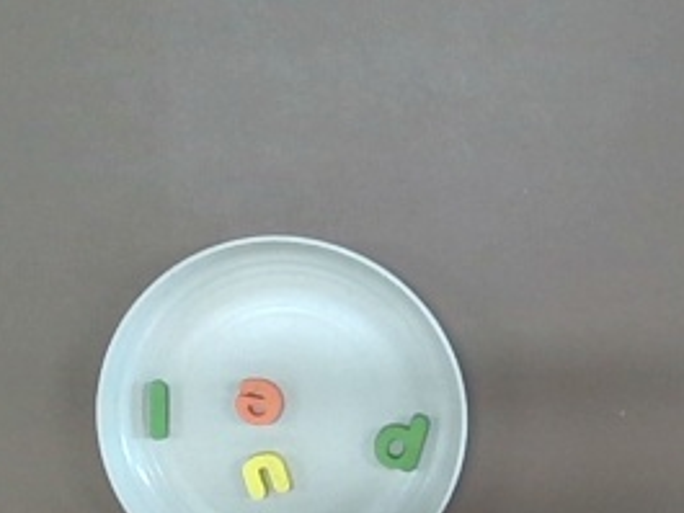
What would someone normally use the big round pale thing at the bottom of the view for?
It is a plate, normally used for serving or eating food.

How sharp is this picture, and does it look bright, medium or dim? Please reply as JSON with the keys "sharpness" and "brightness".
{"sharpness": "slightly soft", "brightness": "medium"}

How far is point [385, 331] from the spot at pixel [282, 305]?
0.058 meters

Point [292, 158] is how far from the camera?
0.548 meters

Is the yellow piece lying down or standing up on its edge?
The yellow piece is lying down flat.

